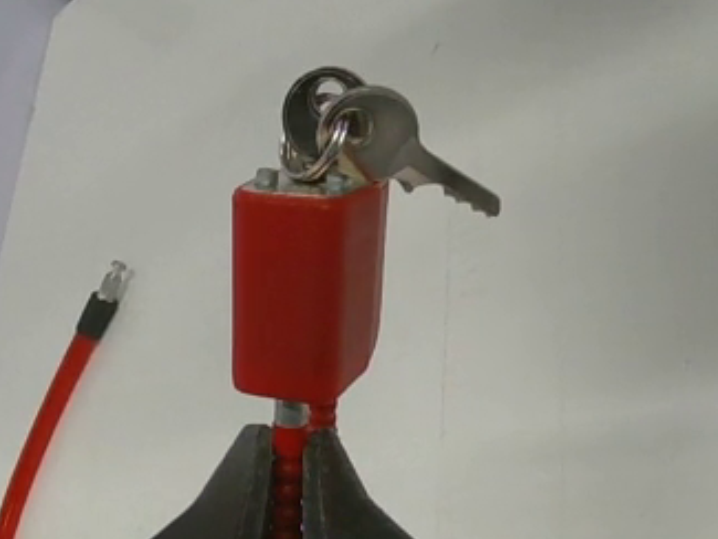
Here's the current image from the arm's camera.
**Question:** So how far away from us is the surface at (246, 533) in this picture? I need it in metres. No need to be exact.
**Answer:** 0.09 m from the camera.

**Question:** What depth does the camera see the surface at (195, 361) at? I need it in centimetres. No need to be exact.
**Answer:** Looks like 43 cm.

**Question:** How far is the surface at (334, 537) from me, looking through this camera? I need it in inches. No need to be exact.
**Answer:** 4 in from the camera.

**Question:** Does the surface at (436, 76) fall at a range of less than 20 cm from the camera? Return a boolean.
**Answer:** False

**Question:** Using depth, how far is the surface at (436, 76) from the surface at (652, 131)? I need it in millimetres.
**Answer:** roughly 112 mm

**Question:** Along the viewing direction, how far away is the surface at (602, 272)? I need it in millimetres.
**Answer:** Approximately 278 mm.

